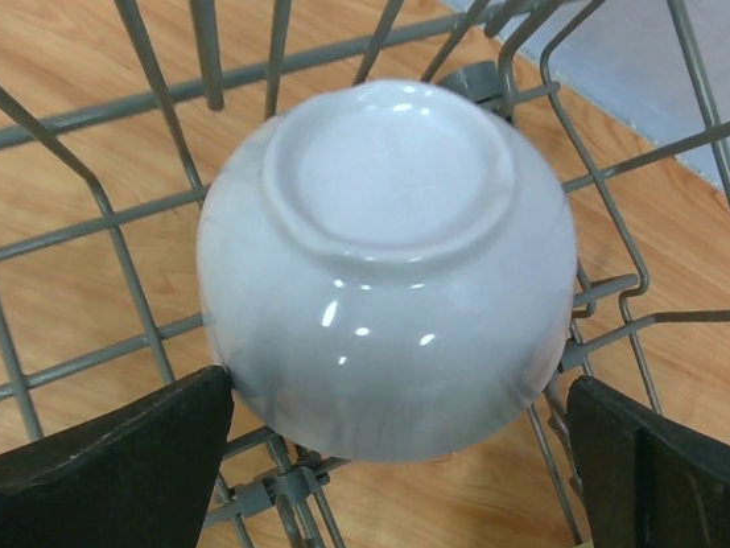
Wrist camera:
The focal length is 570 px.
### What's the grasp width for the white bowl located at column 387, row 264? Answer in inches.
3.4 in

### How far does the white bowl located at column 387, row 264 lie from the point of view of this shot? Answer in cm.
Maybe 10.7 cm.

